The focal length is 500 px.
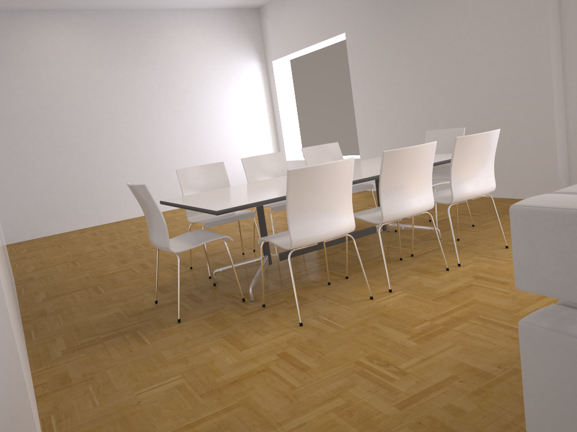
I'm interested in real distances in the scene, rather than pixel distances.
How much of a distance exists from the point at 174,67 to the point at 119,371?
7.15m

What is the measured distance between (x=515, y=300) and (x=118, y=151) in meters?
7.17

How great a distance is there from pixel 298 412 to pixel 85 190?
717 cm

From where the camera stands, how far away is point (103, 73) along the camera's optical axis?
8.31 metres

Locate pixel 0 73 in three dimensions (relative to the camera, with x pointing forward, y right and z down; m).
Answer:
(7.56, -4.36, -2.00)

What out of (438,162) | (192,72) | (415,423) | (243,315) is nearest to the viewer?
(415,423)

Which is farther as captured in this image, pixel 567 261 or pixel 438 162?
pixel 438 162

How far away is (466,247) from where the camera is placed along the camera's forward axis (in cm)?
405

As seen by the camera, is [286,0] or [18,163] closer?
[18,163]

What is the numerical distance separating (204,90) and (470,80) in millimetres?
5019

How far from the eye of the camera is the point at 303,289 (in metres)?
3.59

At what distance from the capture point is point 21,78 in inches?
303

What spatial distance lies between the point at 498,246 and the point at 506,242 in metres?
0.12

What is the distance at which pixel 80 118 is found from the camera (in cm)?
817

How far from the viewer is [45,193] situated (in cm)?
797

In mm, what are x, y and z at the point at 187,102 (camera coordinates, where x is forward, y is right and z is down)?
(9059, -1824, -1879)

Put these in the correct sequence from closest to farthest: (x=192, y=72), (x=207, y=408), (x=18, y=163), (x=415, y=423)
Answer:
(x=415, y=423), (x=207, y=408), (x=18, y=163), (x=192, y=72)

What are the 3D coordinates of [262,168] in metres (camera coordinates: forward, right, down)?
(4.97, -0.26, -0.37)

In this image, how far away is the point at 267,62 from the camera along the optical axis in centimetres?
976

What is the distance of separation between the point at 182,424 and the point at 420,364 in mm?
1091

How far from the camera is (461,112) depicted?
6.07 metres

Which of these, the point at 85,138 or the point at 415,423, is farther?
the point at 85,138

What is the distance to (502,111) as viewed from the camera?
5.59 metres
